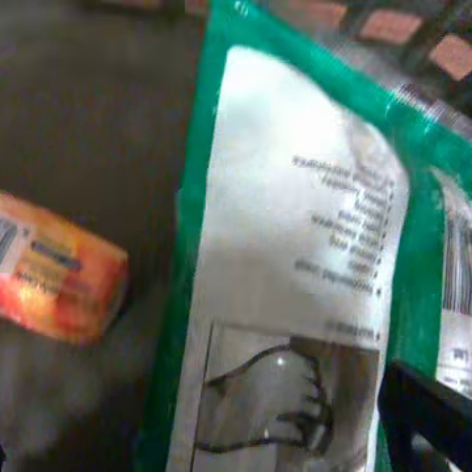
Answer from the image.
What left-right and up-down translation of the end effector aligns it with the orange box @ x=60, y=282, leaving depth alone?
Options: 0.034 metres to the left / 0.009 metres up | 0.034 metres to the right / 0.009 metres up

0.034 metres to the left / 0.009 metres up

How far ahead of your fingertips is the orange box, counting only the way the gripper faces?
Options: 0.029 metres | 0.013 metres | 0.063 metres | 0.006 metres

0.029 metres

